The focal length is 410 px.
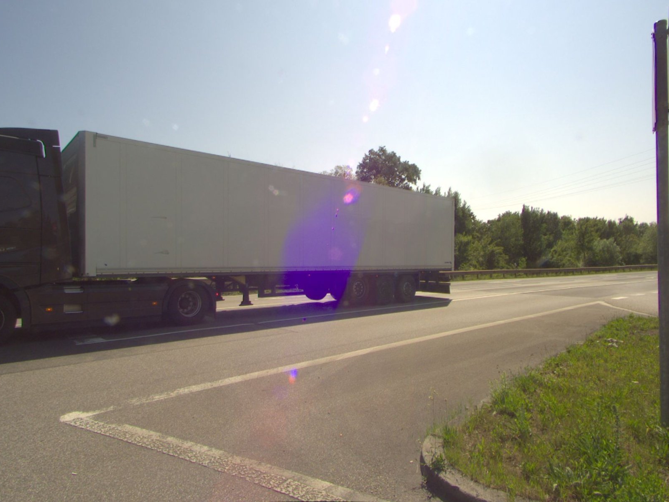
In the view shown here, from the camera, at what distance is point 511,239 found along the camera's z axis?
216ft

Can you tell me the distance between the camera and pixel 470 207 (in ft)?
214

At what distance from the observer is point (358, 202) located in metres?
13.4

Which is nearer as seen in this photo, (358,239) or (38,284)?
(38,284)

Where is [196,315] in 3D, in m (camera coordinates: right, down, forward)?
(-3.29, 1.47, 9.61)

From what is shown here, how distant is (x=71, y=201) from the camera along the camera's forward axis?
8876 millimetres

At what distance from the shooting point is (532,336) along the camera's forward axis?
28.0ft

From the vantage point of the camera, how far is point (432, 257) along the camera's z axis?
16.1 meters

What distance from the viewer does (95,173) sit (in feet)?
26.8

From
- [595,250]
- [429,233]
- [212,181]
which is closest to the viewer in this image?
[212,181]

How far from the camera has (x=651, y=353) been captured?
20.3 feet

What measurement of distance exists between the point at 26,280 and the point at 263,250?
523 cm

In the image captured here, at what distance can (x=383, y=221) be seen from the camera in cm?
1417

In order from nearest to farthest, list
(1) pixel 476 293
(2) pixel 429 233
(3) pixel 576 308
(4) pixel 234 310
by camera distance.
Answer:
1. (4) pixel 234 310
2. (3) pixel 576 308
3. (2) pixel 429 233
4. (1) pixel 476 293

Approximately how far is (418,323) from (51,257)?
7.98 m

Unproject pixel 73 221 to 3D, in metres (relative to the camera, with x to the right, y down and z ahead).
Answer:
(-5.64, -0.61, 8.67)

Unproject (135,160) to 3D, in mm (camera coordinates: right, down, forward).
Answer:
(-4297, -1887, 8735)

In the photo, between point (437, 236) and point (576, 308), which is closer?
point (576, 308)

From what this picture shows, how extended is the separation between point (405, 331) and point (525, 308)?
6.64 metres

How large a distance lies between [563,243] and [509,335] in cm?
7396

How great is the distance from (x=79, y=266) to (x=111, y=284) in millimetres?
1794

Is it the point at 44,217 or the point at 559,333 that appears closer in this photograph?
the point at 44,217

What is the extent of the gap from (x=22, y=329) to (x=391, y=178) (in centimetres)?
6830
